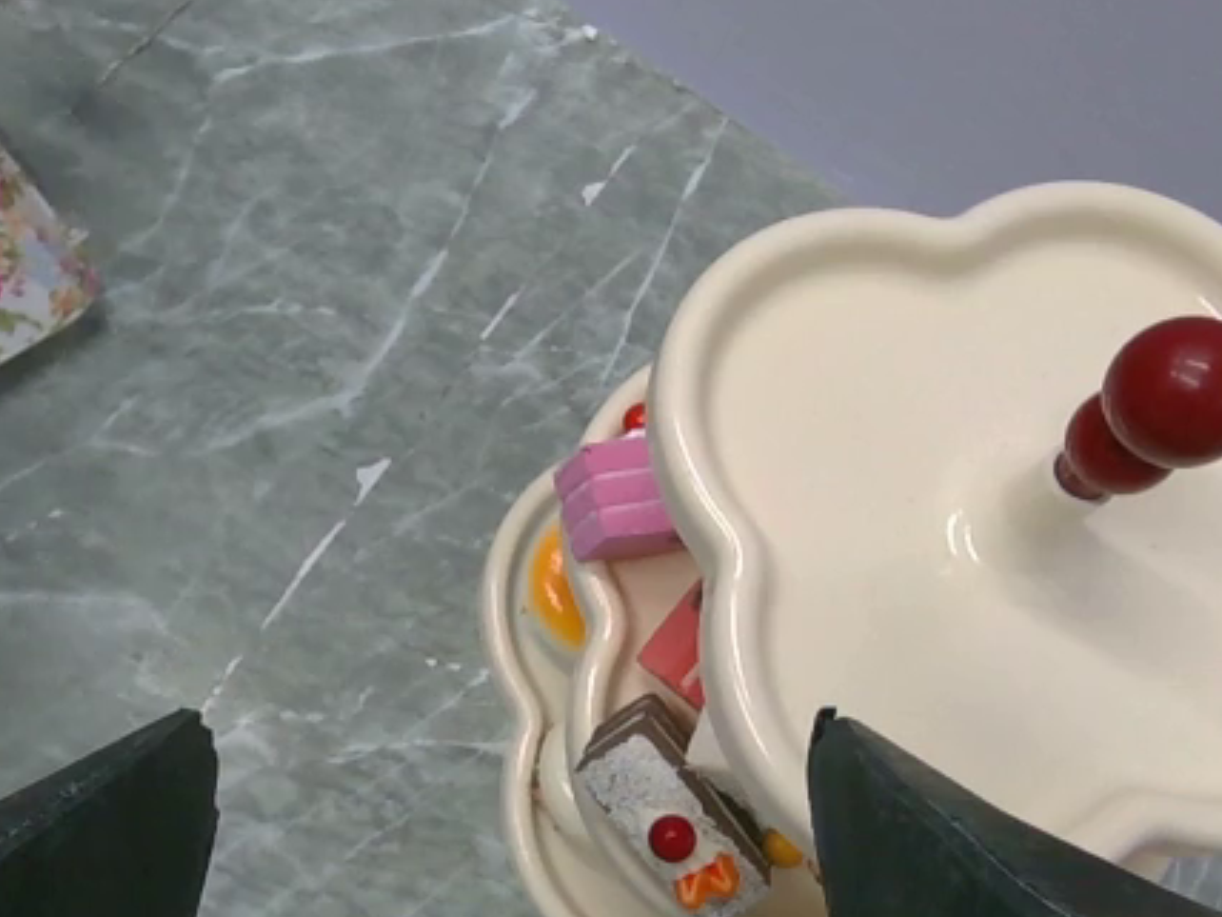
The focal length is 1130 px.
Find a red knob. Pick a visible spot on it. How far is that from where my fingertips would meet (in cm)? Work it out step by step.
Where the fingertips would meet: pixel (508, 738), depth ≈ 14.9 cm
Red knob: pixel (1186, 398), depth ≈ 21.4 cm
Forward = object depth - fingertip depth = 21.4 - 14.9 = 6.5 cm
Right of the fingertips ≈ 12.7 cm
Down from the fingertips ≈ -5.7 cm
Straight-line distance = √(forward² + right² + down²) = √(6.5² + 12.7² + (-5.7)²) = 15.4 cm
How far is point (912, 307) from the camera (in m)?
0.298
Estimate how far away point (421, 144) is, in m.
0.565
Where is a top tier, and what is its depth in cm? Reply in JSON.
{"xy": [1186, 664], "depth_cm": 27.7}
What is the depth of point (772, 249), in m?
0.292
